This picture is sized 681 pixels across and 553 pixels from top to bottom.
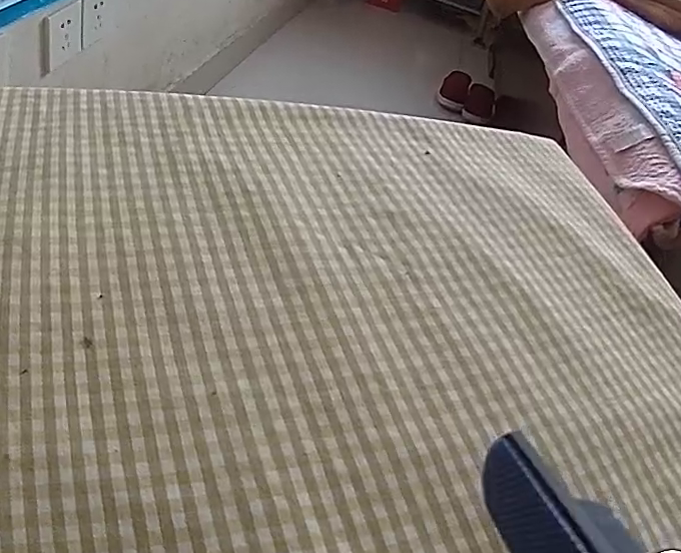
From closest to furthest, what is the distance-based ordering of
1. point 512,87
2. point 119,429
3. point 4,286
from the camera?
1. point 119,429
2. point 4,286
3. point 512,87

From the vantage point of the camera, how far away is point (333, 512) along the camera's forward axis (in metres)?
0.238

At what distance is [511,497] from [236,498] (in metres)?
0.157

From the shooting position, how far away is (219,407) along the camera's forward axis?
0.261 metres

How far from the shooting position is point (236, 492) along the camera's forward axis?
0.762 feet

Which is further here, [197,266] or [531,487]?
[197,266]

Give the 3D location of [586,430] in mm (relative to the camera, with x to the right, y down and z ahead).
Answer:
(136, 82, 309)

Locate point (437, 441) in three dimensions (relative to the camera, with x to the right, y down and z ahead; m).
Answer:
(0.047, 0.076, 0.279)

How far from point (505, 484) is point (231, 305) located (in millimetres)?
225

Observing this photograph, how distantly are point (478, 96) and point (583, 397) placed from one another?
58.83 inches

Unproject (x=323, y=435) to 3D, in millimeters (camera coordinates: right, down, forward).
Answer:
(-6, 70, 266)

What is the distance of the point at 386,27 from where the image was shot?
218.5cm

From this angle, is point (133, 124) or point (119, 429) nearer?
point (119, 429)

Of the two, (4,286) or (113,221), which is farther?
(113,221)

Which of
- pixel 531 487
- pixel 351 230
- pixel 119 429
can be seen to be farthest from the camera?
pixel 351 230

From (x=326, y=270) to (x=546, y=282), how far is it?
0.157 m

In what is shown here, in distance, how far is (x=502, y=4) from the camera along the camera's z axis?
57.09 inches

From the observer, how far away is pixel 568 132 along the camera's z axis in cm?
84.5

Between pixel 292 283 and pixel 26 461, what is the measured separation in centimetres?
16.9

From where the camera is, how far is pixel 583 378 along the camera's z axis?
33.9 centimetres

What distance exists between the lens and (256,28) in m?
1.660

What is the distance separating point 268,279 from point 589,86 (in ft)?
2.375

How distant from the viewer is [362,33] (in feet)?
6.792
